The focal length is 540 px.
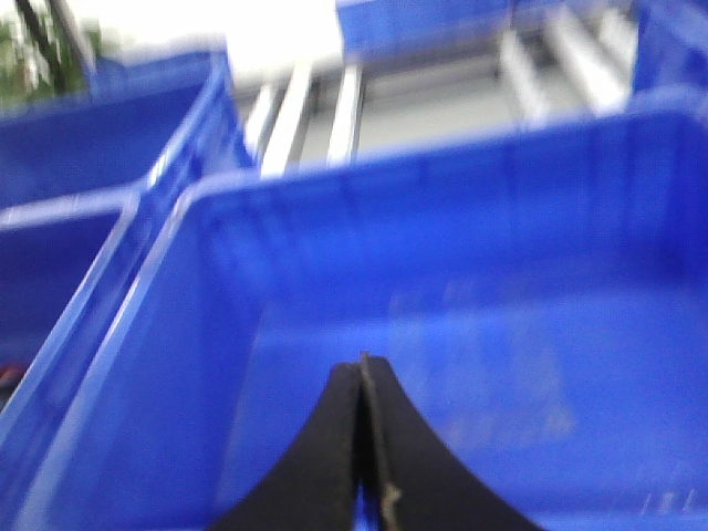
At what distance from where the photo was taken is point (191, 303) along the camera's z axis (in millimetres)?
447

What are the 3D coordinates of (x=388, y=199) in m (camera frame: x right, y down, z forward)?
(0.026, -0.047, 0.465)

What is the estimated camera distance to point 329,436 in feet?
0.27

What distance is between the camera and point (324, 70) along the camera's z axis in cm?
102.7

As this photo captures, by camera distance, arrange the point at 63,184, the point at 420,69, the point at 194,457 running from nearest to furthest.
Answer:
the point at 194,457 < the point at 63,184 < the point at 420,69

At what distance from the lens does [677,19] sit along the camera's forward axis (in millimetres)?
510

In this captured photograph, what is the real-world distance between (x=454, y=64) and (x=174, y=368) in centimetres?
80.6

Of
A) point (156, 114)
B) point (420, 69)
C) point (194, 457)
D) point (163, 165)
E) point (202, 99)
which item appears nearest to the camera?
point (194, 457)

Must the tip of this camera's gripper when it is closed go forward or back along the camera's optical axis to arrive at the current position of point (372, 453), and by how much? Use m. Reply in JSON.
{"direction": "back", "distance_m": 0.031}

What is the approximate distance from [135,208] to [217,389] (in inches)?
7.00

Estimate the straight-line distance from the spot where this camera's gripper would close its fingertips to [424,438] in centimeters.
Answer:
3.6

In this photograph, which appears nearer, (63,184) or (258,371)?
(258,371)

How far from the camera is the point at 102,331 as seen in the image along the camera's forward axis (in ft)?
1.34

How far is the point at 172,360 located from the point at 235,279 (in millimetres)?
133

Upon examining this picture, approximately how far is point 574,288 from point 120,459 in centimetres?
38.1

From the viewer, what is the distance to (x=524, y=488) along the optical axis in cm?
37.0

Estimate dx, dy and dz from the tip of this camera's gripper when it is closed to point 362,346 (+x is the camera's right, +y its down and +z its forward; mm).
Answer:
(3, 53, 378)

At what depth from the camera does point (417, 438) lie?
8.2cm

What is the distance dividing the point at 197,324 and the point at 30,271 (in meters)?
0.21

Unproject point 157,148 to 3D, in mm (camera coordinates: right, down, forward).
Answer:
(-297, -156, 806)

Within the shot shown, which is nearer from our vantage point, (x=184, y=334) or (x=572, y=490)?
(x=572, y=490)

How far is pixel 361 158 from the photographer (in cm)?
44.8

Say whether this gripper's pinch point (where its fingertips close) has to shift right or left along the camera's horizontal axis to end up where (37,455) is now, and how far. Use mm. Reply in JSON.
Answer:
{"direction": "left", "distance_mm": 196}

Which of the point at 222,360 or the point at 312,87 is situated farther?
the point at 312,87

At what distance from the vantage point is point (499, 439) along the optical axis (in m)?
0.40

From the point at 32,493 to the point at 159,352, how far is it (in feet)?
0.42

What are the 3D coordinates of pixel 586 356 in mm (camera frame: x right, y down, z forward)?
(180, 81, 430)
